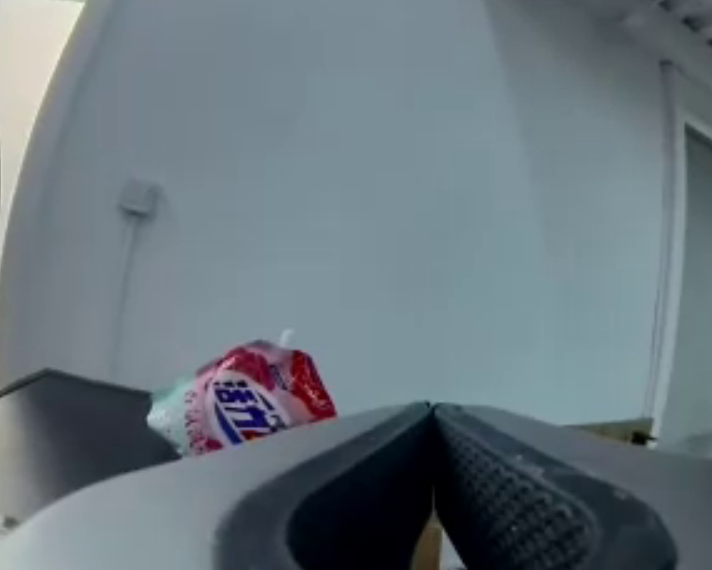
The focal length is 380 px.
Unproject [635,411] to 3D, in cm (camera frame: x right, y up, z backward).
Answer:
(114.9, -58.0, -131.6)

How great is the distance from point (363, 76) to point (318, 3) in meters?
0.282

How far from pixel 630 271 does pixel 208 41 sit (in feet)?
5.600

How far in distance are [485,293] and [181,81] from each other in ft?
3.616

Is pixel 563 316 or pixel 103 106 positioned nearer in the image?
pixel 103 106

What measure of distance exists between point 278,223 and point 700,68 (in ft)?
6.974

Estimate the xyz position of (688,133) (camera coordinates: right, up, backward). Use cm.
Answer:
(185.0, 80.9, -150.0)

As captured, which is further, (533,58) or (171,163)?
(533,58)

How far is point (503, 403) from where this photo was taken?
1175 millimetres

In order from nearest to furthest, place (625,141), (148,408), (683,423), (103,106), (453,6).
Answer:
(148,408) < (103,106) < (453,6) < (625,141) < (683,423)

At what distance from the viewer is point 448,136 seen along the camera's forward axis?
1.082 meters

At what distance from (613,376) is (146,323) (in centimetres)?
159.9

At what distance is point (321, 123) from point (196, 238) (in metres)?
0.466

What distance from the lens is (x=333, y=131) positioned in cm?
102.2

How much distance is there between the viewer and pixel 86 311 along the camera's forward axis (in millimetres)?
945

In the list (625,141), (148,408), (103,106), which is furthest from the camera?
(625,141)

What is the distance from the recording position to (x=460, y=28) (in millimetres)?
1061

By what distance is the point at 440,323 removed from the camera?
1.117m

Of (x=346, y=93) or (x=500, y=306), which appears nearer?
(x=346, y=93)

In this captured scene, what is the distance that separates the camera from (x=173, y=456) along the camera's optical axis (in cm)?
53.2

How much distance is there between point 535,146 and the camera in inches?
45.02

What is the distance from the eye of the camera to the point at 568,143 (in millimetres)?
1170

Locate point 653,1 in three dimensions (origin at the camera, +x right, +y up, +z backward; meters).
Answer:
(1.364, 1.315, -1.113)
